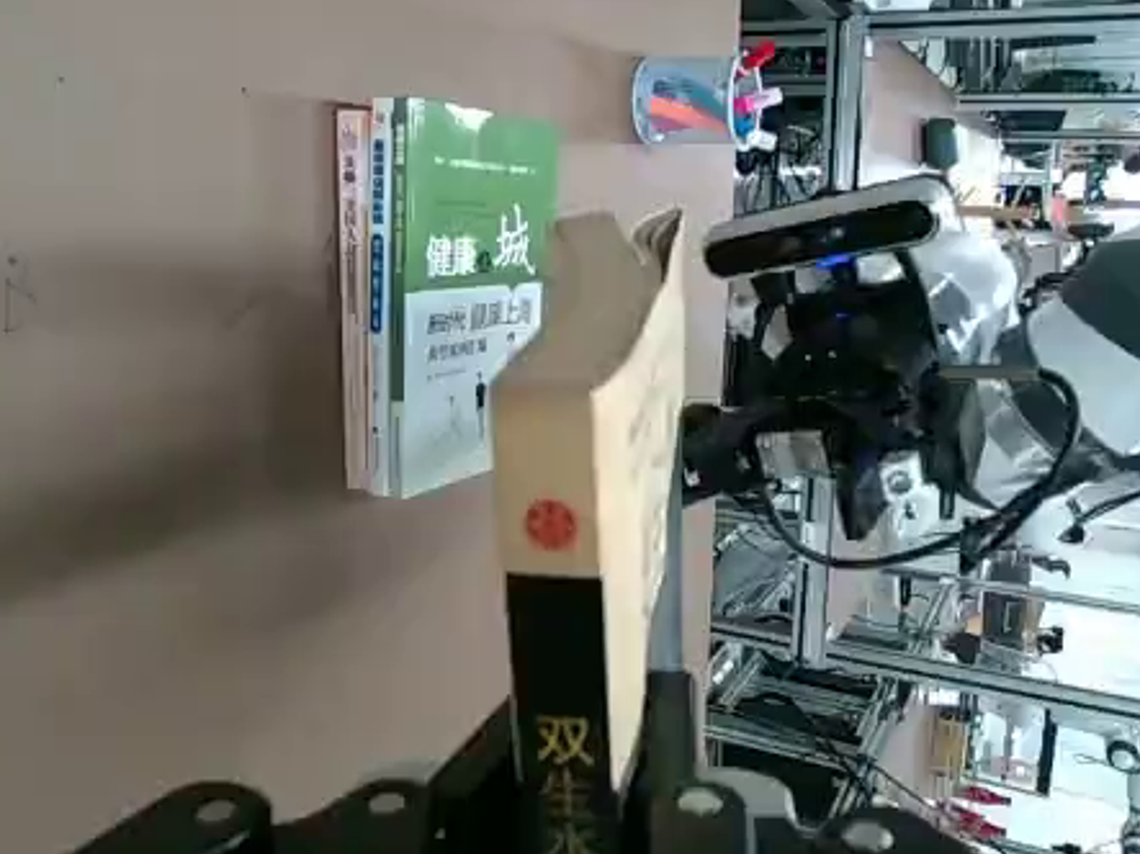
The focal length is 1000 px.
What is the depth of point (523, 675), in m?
0.11
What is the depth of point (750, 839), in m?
0.10
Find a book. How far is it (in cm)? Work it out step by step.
Location: (459, 178)
Edges: (437, 486), (466, 109)
Size in pixels = sqrt((466 - 437)^2 + (486 - 109)^2) = 378 px
True size: about 23.7 cm
Depth = focal length * true size / size in pixels = 1000 * 23.7 / 378 = 62.7 cm
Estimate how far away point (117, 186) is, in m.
0.45
